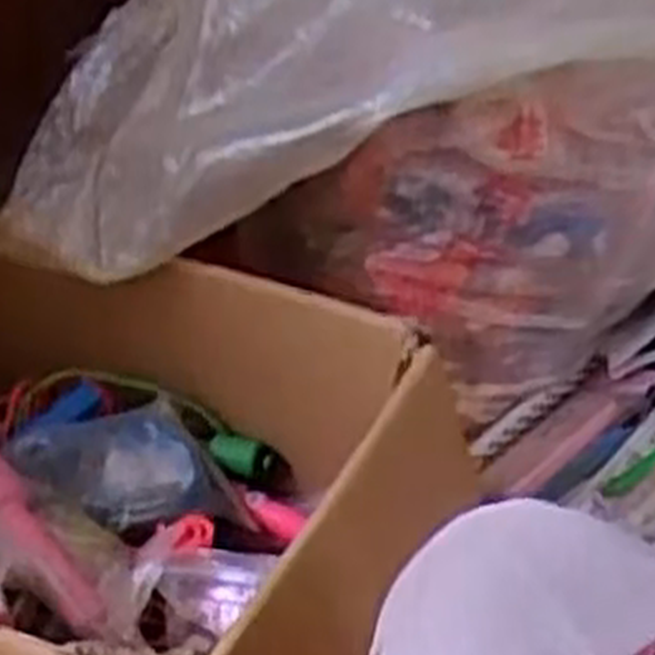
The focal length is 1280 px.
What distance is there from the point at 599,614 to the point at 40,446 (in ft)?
1.972

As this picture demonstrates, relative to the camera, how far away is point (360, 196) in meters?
1.069

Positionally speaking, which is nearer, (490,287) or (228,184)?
(228,184)

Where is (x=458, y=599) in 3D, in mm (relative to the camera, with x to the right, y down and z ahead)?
(48, 99, 468)

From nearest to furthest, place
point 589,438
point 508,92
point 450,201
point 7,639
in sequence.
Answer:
point 7,639
point 508,92
point 450,201
point 589,438

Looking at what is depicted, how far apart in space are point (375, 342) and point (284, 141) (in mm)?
158

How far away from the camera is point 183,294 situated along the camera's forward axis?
39.79 inches

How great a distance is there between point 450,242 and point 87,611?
0.395 meters

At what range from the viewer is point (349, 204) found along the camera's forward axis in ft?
3.568

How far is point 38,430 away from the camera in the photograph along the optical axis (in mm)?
977

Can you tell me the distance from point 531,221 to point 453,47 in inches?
6.56

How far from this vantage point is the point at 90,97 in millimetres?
1025

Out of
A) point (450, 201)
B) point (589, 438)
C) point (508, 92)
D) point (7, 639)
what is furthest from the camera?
point (589, 438)

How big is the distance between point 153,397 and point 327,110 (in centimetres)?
28.9

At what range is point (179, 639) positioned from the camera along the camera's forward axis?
848 millimetres

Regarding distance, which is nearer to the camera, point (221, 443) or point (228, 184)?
point (228, 184)

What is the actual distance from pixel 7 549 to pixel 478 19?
49.3 centimetres

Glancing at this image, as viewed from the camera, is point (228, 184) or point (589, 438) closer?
point (228, 184)

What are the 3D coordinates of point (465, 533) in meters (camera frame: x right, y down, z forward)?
(0.053, 0.079, 0.494)

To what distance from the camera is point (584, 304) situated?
105.8cm

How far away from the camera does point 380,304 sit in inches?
41.59

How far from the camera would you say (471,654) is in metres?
0.451

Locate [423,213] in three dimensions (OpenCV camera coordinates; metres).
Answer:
(0.077, -0.091, 1.015)
